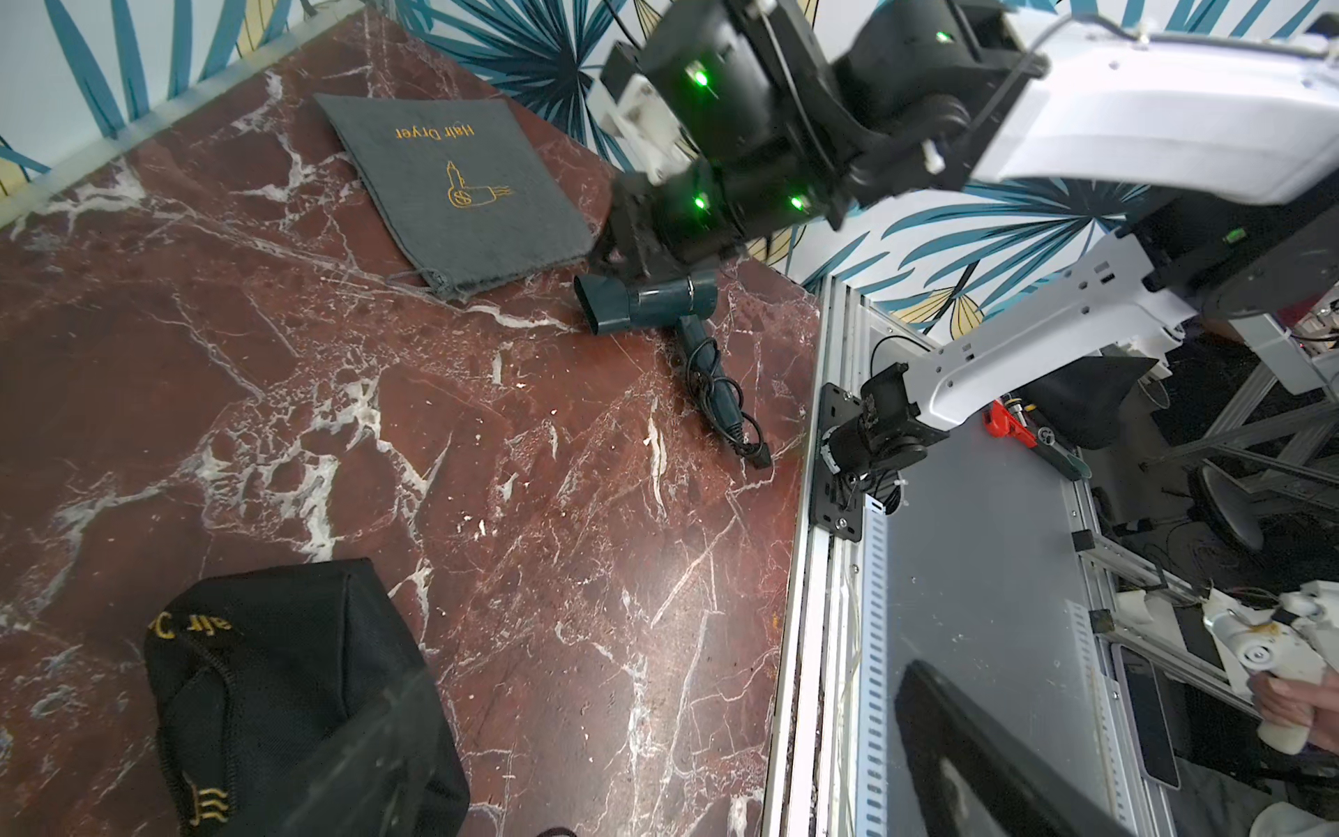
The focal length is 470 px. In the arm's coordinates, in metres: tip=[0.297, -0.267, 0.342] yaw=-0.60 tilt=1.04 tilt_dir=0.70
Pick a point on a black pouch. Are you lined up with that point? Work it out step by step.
Black pouch: at (276, 652)
Spot straight below the gripper: (490, 695)
Gap right in the picture ≈ -0.118 m
Gap up in the picture ≈ 0.017 m
Picture right, in the arm's axes = (cos(yaw), sin(yaw)) = (cos(-0.60), sin(-0.60)) = (0.825, -0.565)
Picture up, in the arm's axes = (-sin(yaw), cos(yaw)) = (0.565, 0.825)
Move = gap right × picture right + gap up × picture up = -0.118 × (0.825, -0.565) + 0.017 × (0.565, 0.825) = (-0.088, 0.081) m
Target = tip + move = (0.297, -0.267) + (-0.088, 0.081) = (0.209, -0.186) m
Distance to move = √((-0.088)² + 0.081²) = 0.120 m
Lined up (within 0.02 m)? 0.120 ≥ 0.02, so no
